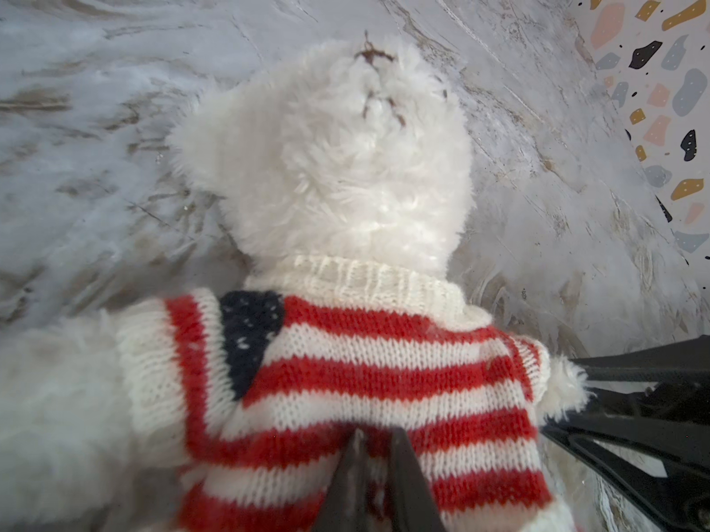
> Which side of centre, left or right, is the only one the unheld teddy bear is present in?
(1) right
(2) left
(2) left
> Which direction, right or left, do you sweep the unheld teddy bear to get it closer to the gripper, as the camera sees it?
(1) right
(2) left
(1) right
